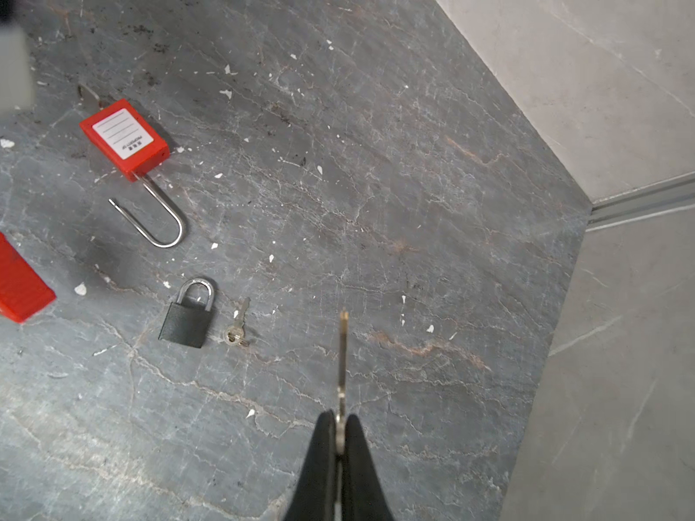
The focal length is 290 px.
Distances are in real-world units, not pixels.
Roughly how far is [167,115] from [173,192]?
0.218ft

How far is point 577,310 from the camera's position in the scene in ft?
1.599

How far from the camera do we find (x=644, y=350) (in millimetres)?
398

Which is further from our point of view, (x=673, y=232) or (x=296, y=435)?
(x=673, y=232)

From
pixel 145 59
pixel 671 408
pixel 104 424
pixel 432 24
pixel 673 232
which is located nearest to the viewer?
pixel 104 424

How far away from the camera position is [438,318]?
1.142 ft

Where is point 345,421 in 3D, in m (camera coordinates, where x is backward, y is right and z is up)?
(-0.093, -0.001, -0.048)

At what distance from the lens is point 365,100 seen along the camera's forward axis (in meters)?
0.354

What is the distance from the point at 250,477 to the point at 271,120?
30.6 cm

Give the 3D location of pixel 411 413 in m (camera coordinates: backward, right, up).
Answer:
(-0.313, 0.067, -0.152)

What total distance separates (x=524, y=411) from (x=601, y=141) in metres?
0.411

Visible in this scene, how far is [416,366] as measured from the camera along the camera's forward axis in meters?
0.325

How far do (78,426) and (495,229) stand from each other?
1.557ft

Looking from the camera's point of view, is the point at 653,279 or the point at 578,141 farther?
the point at 578,141

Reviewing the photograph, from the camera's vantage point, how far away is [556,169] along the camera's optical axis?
1.656 ft

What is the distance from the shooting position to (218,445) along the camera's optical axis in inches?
9.15

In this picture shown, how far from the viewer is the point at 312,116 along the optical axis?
0.318 metres

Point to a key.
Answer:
[342,352]
